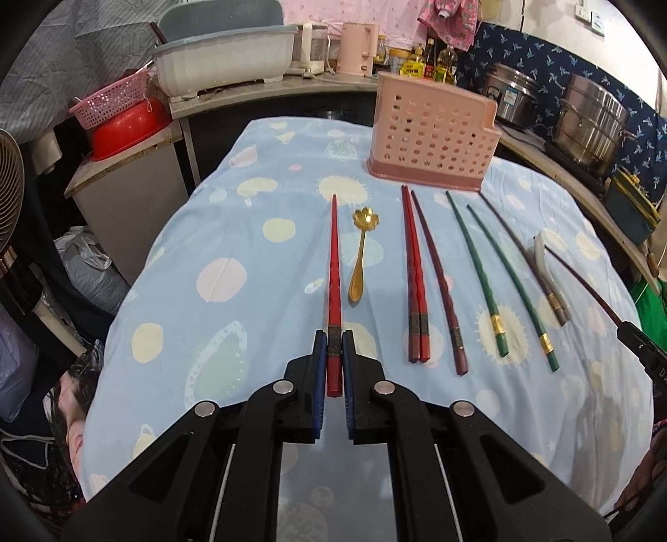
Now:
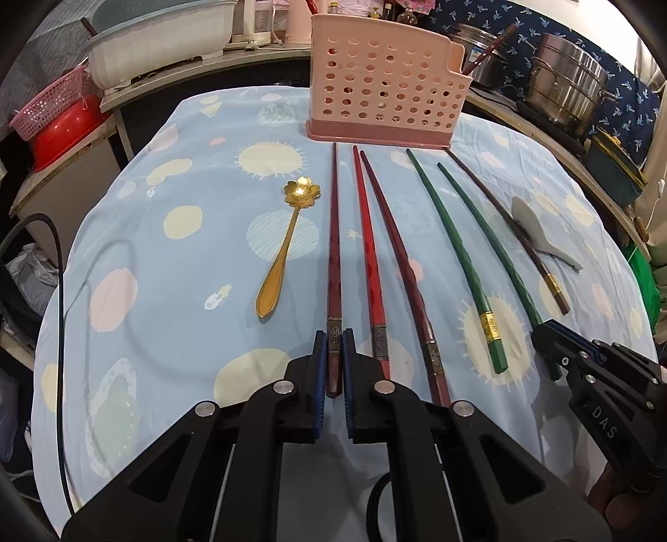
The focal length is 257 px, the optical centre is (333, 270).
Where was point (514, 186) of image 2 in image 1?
[529, 226]
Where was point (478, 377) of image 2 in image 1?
[487, 356]
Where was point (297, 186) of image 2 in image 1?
[366, 215]
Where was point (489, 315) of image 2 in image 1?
[497, 316]
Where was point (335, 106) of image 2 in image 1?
[394, 152]
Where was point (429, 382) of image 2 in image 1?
[454, 355]
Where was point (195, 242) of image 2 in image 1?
[292, 246]
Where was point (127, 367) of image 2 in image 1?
[239, 328]
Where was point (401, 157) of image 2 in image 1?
[441, 198]
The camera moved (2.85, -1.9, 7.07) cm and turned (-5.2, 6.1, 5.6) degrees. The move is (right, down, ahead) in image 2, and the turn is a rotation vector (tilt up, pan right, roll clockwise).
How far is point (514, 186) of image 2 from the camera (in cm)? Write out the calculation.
In image 1: (529, 226)
Lens distortion: too large to triangulate
Estimated depth ~ 24.8 cm
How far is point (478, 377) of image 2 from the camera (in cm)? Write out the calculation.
In image 1: (487, 356)
Lens distortion: too large to triangulate
Estimated depth ~ 12.0 cm
